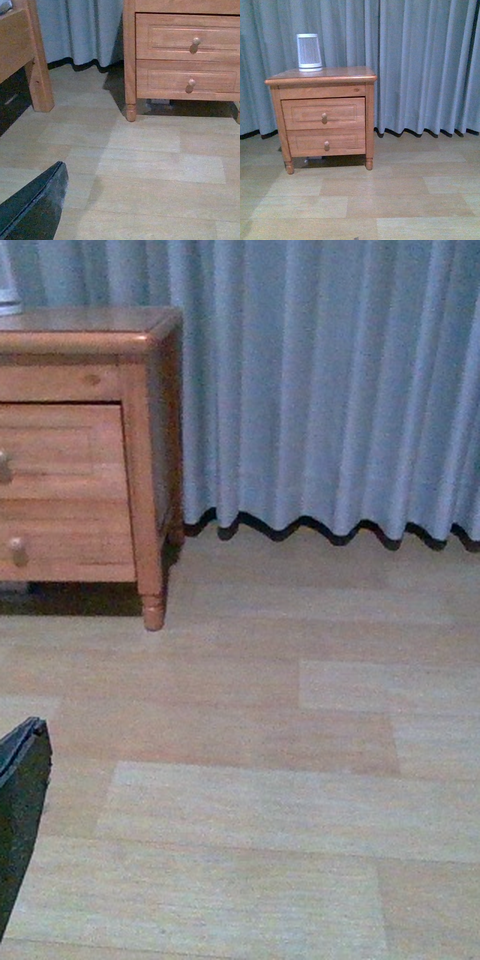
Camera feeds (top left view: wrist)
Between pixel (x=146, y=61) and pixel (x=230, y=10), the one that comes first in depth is pixel (x=230, y=10).
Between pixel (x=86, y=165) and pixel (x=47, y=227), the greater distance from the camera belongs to pixel (x=86, y=165).
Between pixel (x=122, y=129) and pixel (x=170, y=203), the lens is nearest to pixel (x=170, y=203).
